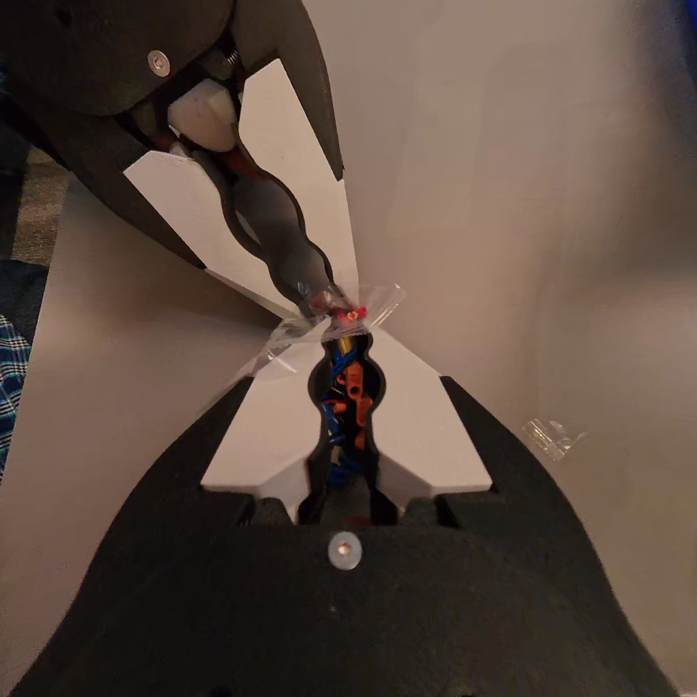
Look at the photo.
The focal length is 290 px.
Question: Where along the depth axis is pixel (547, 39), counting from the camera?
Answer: About 0.196 meters.

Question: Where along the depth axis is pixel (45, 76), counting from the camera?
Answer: About 0.085 meters.

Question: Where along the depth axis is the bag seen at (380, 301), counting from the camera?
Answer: About 0.154 meters.

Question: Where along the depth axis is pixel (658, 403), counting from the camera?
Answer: About 0.141 meters.

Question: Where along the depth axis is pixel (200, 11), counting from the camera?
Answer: About 0.084 meters.

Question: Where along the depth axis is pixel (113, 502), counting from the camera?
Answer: About 0.155 meters.

